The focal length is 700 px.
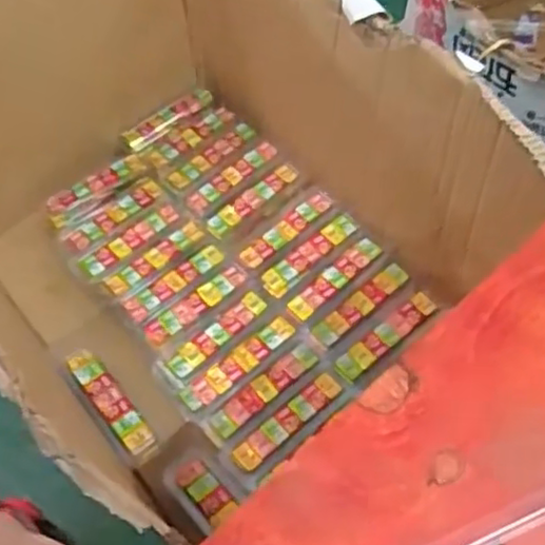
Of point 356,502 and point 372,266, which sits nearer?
point 356,502

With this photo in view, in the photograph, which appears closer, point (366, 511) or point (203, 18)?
point (366, 511)

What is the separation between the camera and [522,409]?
0.33 m

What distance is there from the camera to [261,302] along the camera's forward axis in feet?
2.46

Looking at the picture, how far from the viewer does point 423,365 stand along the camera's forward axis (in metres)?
0.34

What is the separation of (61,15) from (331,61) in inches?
10.91

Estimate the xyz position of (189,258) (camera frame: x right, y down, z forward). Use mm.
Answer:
(-92, -15, 777)

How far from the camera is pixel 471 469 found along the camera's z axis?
317 mm

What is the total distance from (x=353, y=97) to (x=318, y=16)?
84mm

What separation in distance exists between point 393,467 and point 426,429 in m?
0.02

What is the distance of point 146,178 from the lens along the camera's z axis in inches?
32.84

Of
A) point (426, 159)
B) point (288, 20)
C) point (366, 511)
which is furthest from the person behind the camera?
point (288, 20)

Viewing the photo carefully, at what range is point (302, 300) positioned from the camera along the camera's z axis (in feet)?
2.45

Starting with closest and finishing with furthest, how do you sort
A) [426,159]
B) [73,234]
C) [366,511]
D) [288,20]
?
1. [366,511]
2. [426,159]
3. [288,20]
4. [73,234]

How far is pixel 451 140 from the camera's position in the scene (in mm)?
589

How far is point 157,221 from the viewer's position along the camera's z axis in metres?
0.80

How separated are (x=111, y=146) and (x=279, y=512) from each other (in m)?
0.65

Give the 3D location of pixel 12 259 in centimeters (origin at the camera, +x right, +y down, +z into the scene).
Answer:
(-32.6, -1.6, 87.9)

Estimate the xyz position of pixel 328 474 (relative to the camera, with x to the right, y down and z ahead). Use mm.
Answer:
(25, 91, 317)

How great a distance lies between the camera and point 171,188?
82.8 centimetres

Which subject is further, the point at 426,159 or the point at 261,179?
the point at 261,179

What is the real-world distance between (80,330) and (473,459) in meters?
0.54

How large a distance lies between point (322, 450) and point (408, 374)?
0.189 ft
